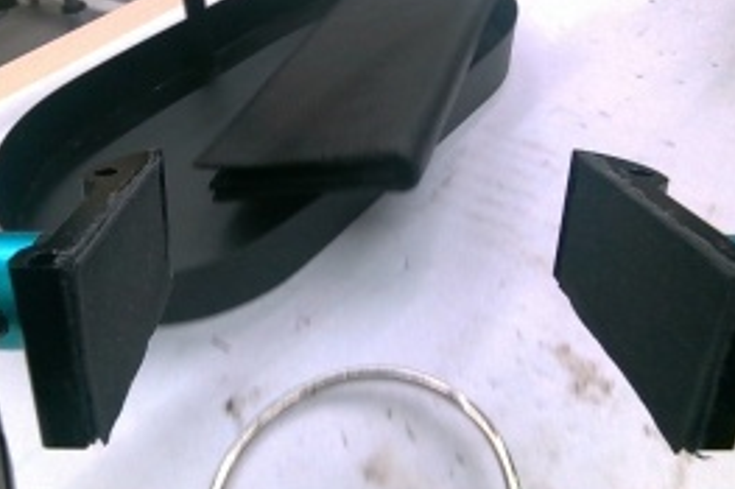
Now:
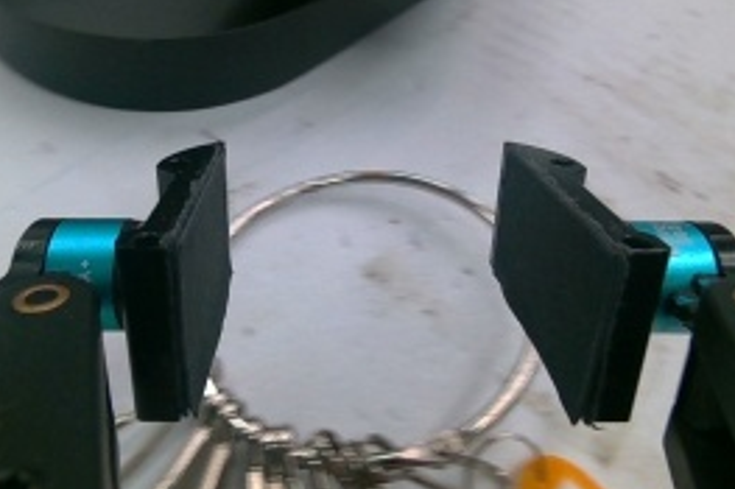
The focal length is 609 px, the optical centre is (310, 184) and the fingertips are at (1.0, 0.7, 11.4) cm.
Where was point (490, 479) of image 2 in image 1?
out of view
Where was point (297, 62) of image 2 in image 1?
[293, 259]
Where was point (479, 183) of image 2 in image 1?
[467, 364]
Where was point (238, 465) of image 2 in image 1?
out of view
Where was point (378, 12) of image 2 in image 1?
[361, 201]
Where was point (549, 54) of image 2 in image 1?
[528, 212]
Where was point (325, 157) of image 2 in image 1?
[324, 355]
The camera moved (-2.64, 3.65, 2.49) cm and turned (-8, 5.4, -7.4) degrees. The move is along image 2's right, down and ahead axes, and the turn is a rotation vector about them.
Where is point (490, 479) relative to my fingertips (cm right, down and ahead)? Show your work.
Match in image 1: out of view, so can't triangulate
Depth: about 13.6 cm
Right of the camera = (x - centre x) * depth / focal length = (490 - 310) * 13.6 / 609 = 4.0 cm
Down from the camera = (y - centre y) * depth / focal length = (479 - 184) * 13.6 / 609 = 6.6 cm
Offset = (right, down, depth) - fingertips = (4.0, 6.6, 13.6) - (1.0, 0.7, 11.4) = (3.0, 5.9, 2.2) cm
Is that point where the fingertips would close? no
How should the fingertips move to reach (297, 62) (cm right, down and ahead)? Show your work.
Match in image 1: (293, 259)
Lens distortion: small
Without the rotation = (293, 259) rotated by (8, -5.4, 7.4) degrees = (232, 167)
Parallax in y = 167 - 62 = 105 px
Pixels from centre = 167 - 184 = -17 px
Depth = (focal length * move down - pixels from centre * move ahead) / parallax = (609 * 3.65 - (-17) * 2.49) / 105 = (2222.85 - (-42.33)) / 105 = 2265.18 / 105 = 21.6 cm
Right of the camera = (x - centre x) * depth / focal length = (297 - 310) * 21.6 / 609 = -0.5 cm
Down from the camera = (y - centre y) * depth / focal length = (62 - 184) * 21.6 / 609 = -4.3 cm
Offset = (right, down, depth) - fingertips = (-0.5, -4.3, 21.6) - (1.0, 0.7, 11.4) = (-1.5, -5.0, 10.2) cm
Is that point where the fingertips would close? no
